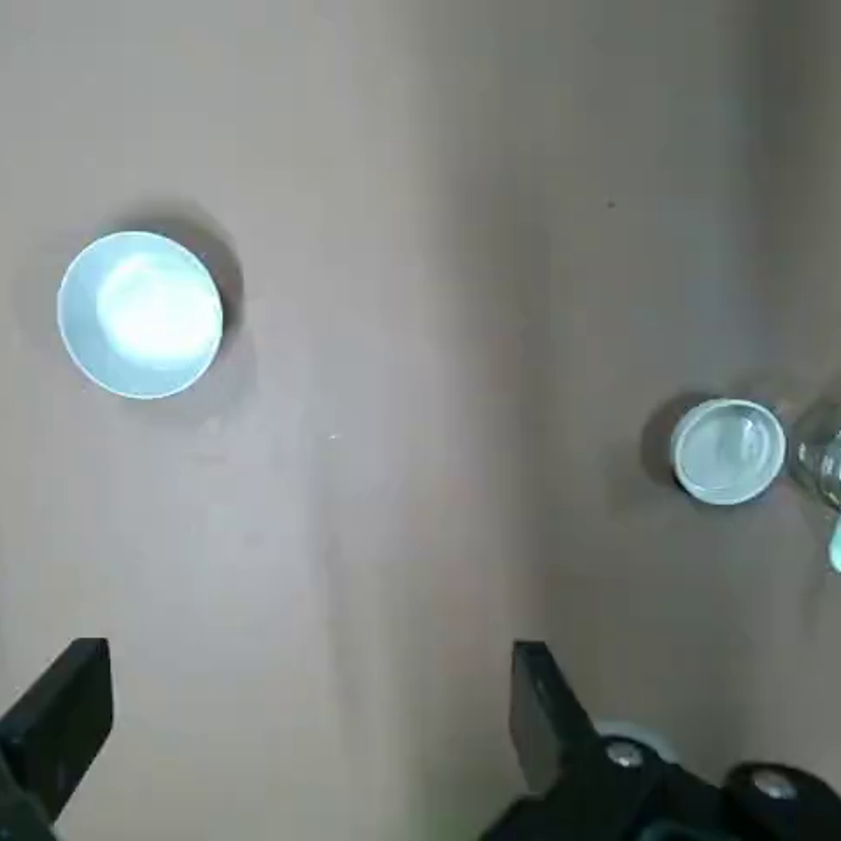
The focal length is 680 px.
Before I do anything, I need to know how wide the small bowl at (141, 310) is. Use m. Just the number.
0.122
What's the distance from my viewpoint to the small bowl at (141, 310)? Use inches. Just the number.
20.7
